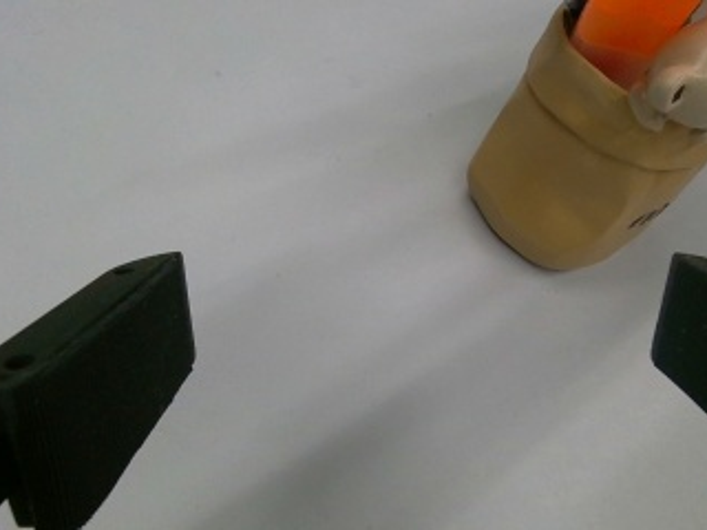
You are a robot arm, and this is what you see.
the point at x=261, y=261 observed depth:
18.0cm
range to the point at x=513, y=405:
16.0cm
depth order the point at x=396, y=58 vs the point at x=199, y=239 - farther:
the point at x=396, y=58
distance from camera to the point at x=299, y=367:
16.1cm
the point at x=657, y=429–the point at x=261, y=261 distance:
15.3cm
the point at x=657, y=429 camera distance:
15.9cm
